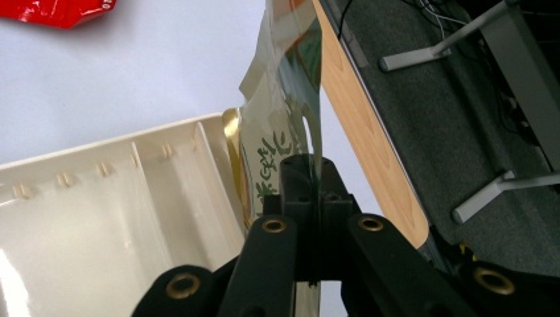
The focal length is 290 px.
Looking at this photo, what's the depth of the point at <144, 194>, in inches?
9.4 in.

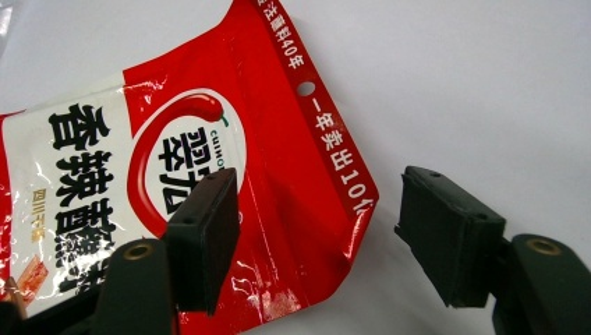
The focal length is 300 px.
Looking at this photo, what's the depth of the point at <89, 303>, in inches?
2.5 in.

